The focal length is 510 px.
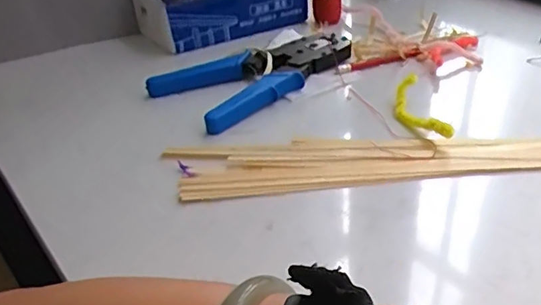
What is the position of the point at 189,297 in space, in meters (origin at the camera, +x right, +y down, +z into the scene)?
(-0.030, 0.056, 0.201)

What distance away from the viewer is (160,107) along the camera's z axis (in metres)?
0.508

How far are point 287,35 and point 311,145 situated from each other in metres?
0.199

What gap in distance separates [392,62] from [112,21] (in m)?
0.352

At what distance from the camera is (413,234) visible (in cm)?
93.8

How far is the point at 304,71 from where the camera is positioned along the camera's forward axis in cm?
49.9

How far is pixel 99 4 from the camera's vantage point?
2.170ft

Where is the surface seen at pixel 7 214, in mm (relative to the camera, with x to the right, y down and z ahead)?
(-383, 98, 846)

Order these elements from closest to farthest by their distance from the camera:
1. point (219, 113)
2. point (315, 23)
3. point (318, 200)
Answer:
point (219, 113)
point (315, 23)
point (318, 200)

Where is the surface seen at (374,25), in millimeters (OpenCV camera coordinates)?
(122, -143, 593)

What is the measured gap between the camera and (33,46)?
0.641 metres

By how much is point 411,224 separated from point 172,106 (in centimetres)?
57.9

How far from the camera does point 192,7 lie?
575mm

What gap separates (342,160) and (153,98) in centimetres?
20.4

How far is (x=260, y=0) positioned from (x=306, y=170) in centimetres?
29.9

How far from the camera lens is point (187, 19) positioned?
57.4 centimetres

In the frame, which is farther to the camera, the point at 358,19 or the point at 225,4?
the point at 358,19

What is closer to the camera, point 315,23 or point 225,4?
point 225,4

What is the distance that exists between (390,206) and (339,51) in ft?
1.552

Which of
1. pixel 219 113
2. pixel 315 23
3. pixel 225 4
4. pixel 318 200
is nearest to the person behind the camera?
pixel 219 113

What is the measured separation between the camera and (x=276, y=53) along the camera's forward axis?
0.516 m

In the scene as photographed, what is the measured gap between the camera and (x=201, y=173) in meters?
0.381
